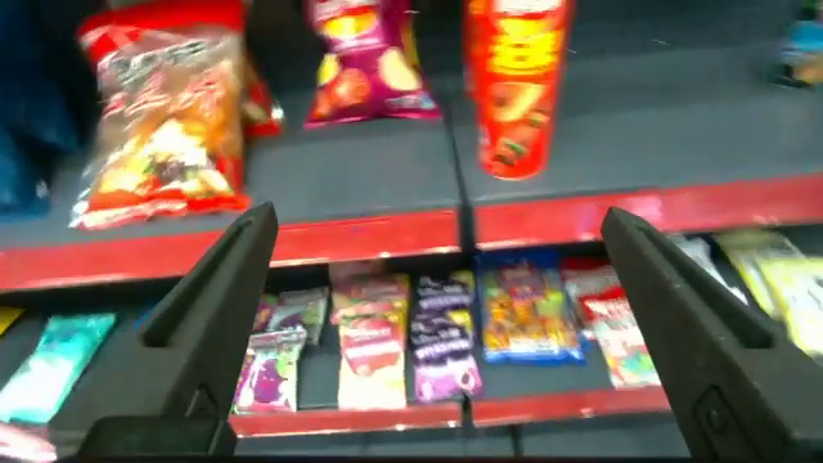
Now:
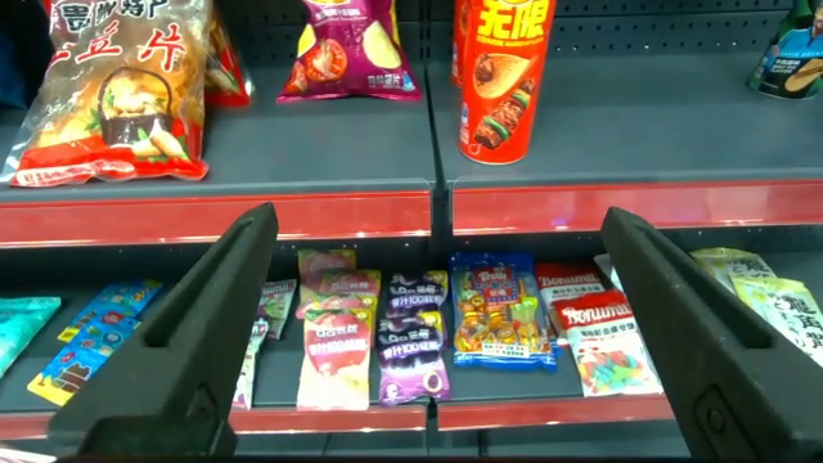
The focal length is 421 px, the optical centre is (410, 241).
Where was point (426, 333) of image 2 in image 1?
[456, 332]
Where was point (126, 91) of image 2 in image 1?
[173, 136]
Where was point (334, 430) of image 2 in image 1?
[374, 428]
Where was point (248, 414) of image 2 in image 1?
[293, 416]
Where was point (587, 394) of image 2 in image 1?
[616, 384]
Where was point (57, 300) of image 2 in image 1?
[112, 318]
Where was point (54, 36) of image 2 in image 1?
[106, 89]
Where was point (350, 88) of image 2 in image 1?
[373, 111]
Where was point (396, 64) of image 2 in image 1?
[415, 86]
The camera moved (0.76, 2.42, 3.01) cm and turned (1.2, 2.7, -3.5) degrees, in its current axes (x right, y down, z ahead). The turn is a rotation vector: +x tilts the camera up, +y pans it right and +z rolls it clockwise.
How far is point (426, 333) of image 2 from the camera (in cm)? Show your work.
In image 1: (456, 332)
Lens distortion: small
Corrected for the turn = (456, 332) rotated by (-1.2, -2.7, 3.5) degrees = (430, 343)
Parallax in y = 343 - 333 = 10 px
Pixels from centre = 343 - 241 = 102 px
Depth = (focal length × move down - pixels from centre × move ahead) / parallax = (421 × 2.42 - 102 × 3.01) / 10 = (1018.82 - 307.02) / 10 = 711.8 / 10 = 71.2 cm
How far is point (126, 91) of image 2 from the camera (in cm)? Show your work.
In image 1: (173, 136)
Lens distortion: small
Corrected for the turn = (173, 136) rotated by (-1.2, -2.7, 3.5) degrees = (154, 127)
Parallax in y = 127 - 91 = 36 px
Pixels from centre = 127 - 241 = -114 px
Depth = (focal length × move down - pixels from centre × move ahead) / parallax = (421 × 2.42 - (-114) × 3.01) / 36 = (1018.82 - (-343.14)) / 36 = 1361.96 / 36 = 37.8 cm
